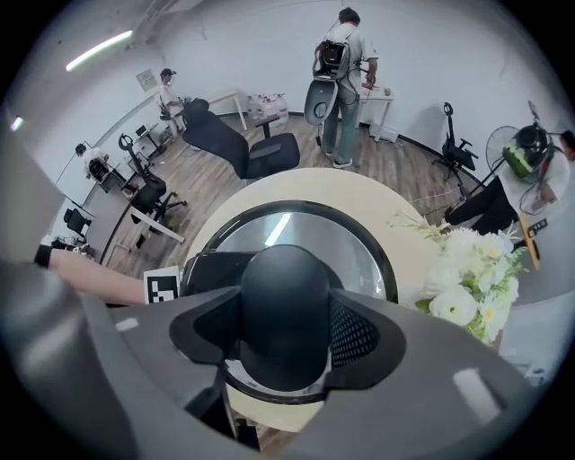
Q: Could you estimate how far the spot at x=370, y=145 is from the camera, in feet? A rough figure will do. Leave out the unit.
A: 6
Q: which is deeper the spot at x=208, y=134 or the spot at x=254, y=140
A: spot at x=254, y=140
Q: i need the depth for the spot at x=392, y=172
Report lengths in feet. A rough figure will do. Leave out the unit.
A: 5
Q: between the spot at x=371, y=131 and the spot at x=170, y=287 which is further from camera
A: spot at x=371, y=131
